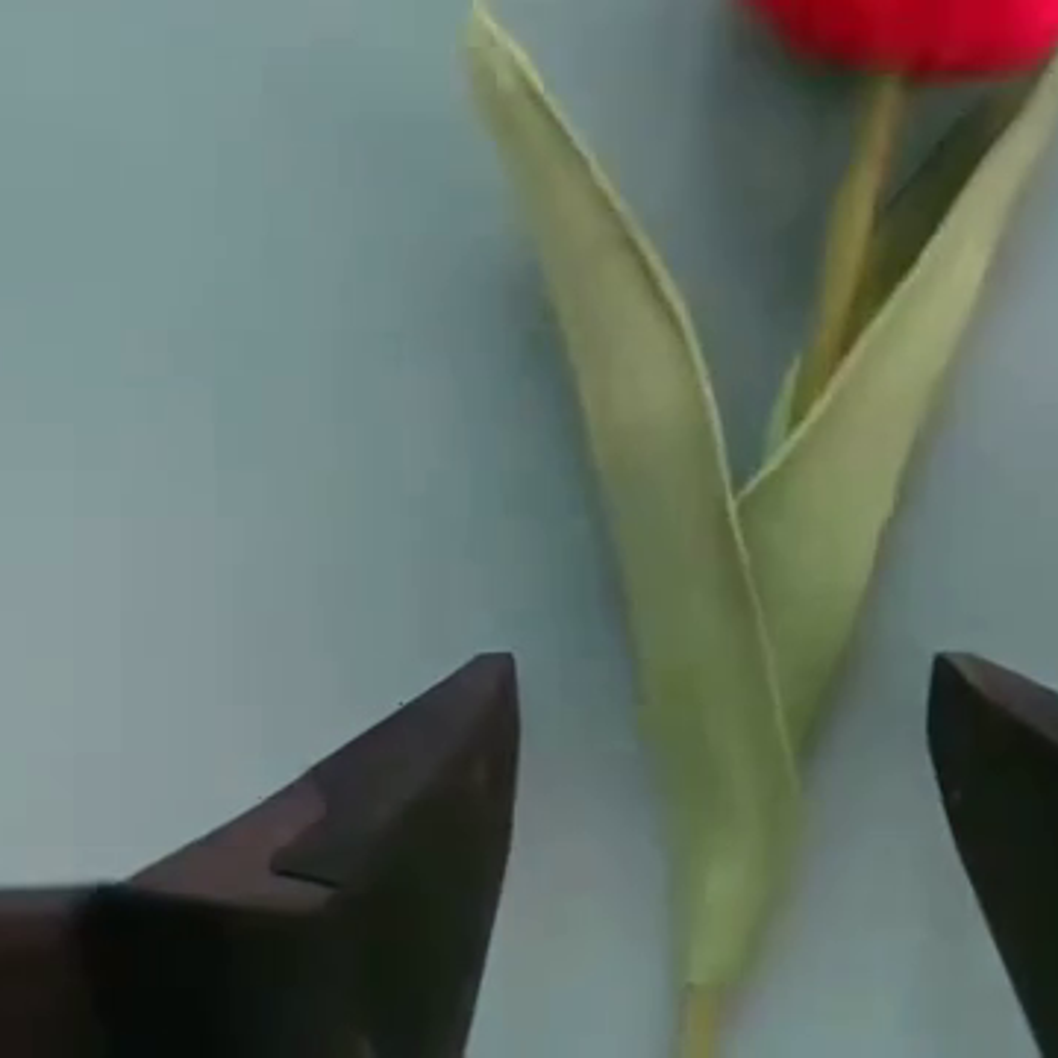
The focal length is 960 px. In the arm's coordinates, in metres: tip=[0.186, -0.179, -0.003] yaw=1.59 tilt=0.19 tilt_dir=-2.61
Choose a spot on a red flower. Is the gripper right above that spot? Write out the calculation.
Red flower: at (759, 530)
Spot straight below the gripper: (749, 687)
Error right in the picture: about 0.000 m
Error up in the picture: about 0.019 m
Picture right, in the arm's axes = (cos(yaw), sin(yaw)) = (cos(1.59), sin(1.59)) = (-0.019, 1.000)
Picture up, in the arm's axes = (-sin(yaw), cos(yaw)) = (-1.000, -0.019)
Move = error right * picture right + error up * picture up = 0.000 * (-0.019, 1.000) + 0.019 * (-1.000, -0.019) = (-0.019, 0.000) m
Goal = tip + move = (0.186, -0.179) + (-0.019, 0.000) = (0.167, -0.179) m
Distance to move = sqrt((-0.019)^2 + 0.000^2) = 0.019 m
Lined up (within 0.02 m)? 0.019 < 0.02, so yes
